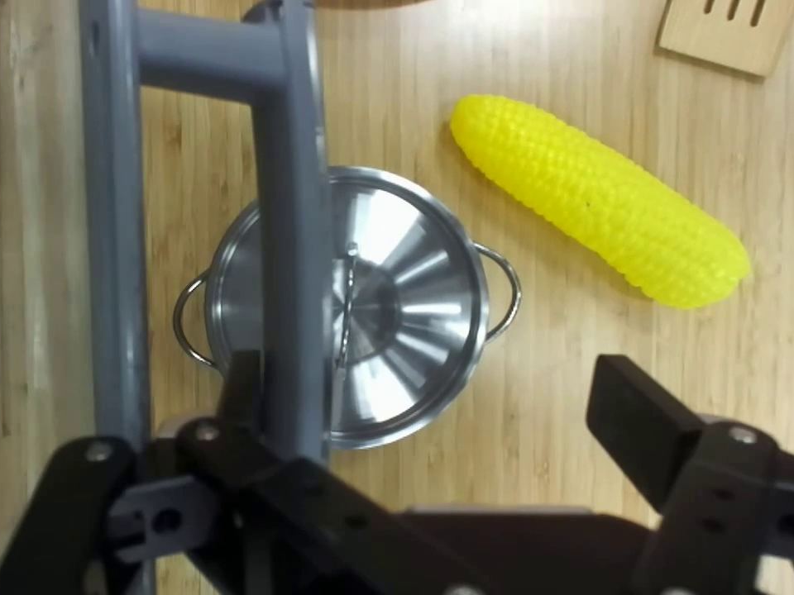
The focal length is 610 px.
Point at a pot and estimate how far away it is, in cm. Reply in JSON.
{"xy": [412, 340], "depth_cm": 25.9}
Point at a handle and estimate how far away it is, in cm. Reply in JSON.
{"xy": [514, 307], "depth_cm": 31.6}
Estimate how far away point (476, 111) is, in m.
0.286
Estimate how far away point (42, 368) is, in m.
0.325
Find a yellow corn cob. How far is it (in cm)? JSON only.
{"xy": [680, 257], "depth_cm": 27.6}
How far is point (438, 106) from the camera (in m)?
0.315
